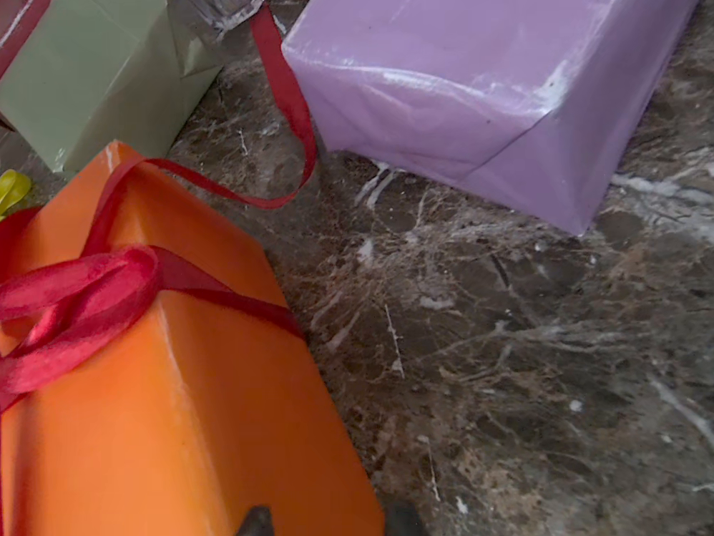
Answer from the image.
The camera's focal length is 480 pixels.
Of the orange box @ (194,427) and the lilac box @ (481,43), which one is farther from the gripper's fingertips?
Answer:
lilac box
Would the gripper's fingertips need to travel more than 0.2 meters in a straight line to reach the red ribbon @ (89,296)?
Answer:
no
